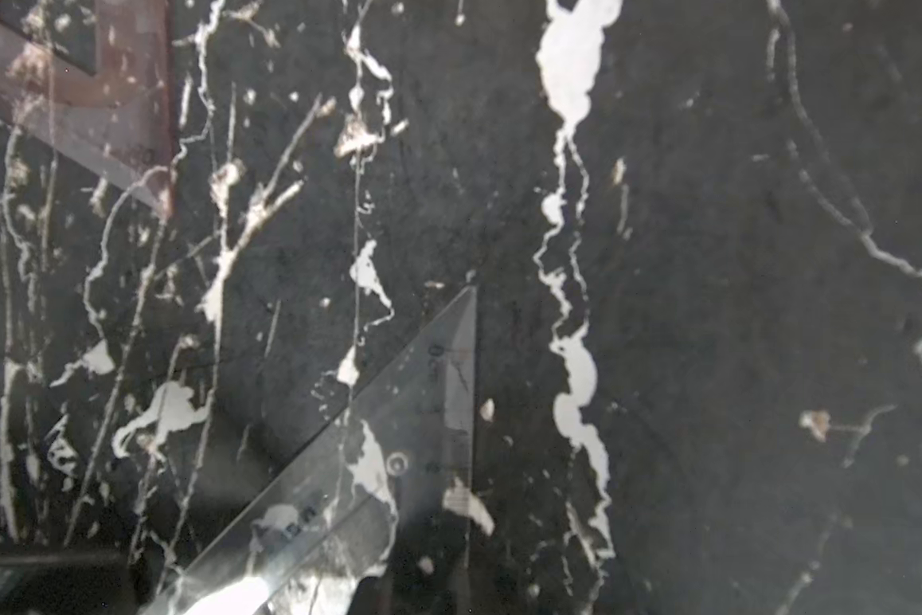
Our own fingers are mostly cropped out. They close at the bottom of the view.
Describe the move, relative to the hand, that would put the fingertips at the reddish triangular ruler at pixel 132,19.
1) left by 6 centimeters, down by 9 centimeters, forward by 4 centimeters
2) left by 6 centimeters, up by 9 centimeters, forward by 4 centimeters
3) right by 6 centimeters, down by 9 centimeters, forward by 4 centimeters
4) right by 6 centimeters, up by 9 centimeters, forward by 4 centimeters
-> 2)
